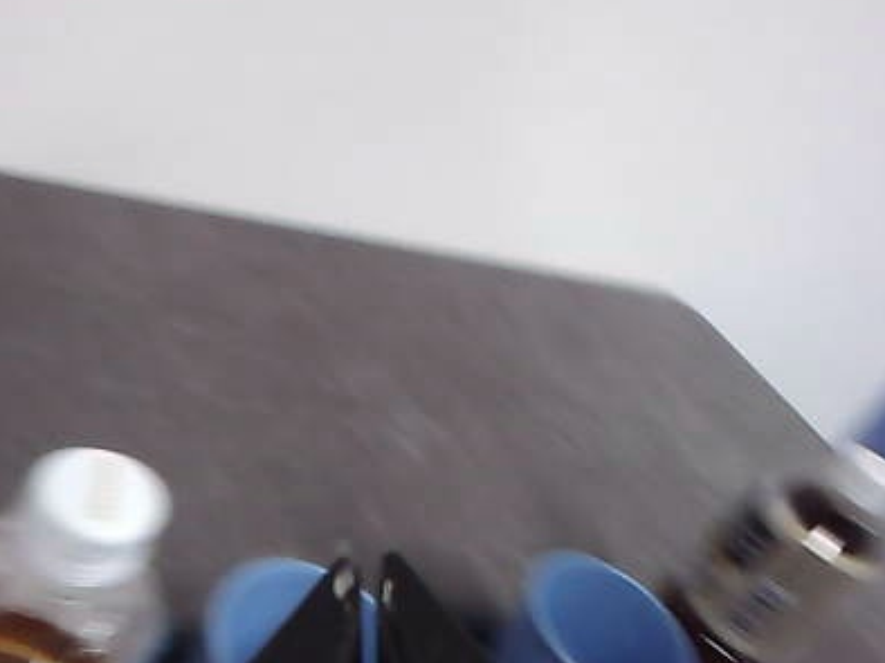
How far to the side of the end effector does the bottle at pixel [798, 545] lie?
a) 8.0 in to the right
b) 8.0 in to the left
a) 8.0 in to the right

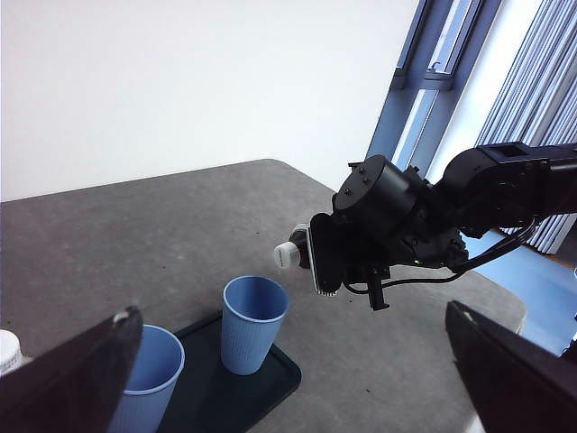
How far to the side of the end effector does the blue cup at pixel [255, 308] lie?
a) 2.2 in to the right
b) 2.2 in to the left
b) 2.2 in to the left

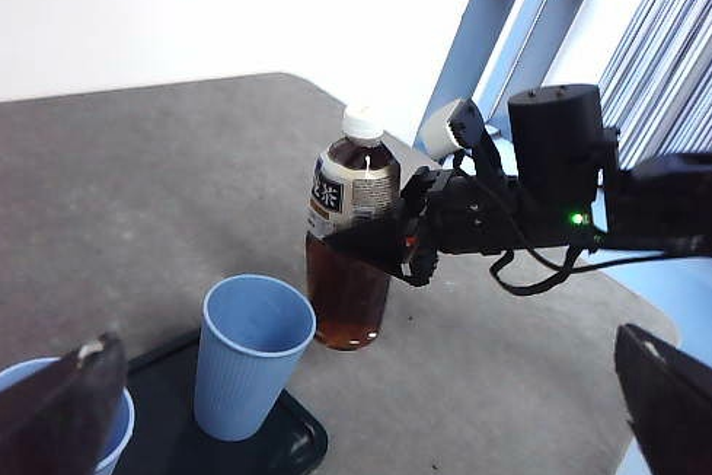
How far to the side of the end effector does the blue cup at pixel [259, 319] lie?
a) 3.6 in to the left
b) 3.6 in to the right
a) 3.6 in to the left

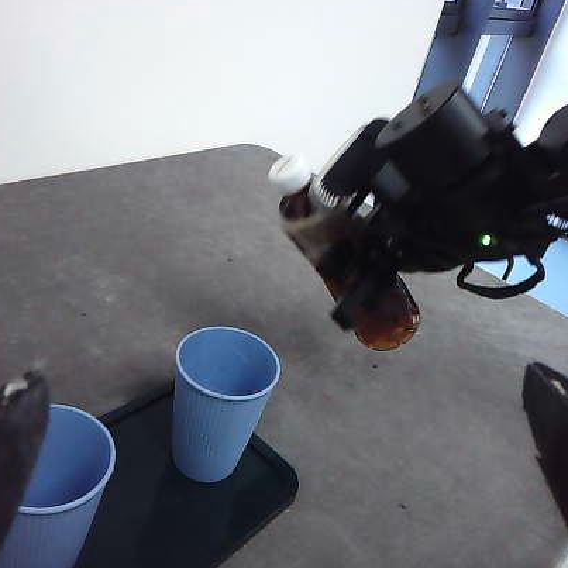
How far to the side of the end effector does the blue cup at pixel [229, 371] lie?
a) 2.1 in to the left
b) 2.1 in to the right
a) 2.1 in to the left

